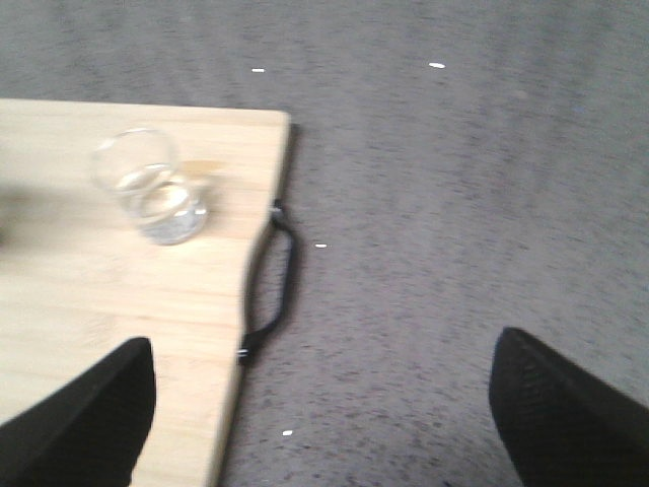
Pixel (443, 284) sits 0.308 m from the camera.
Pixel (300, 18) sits 0.468 m from the camera.
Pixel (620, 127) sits 0.366 m from the camera.
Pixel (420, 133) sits 0.378 m from the camera.
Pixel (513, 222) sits 0.328 m from the camera.
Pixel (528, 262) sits 0.312 m from the camera.
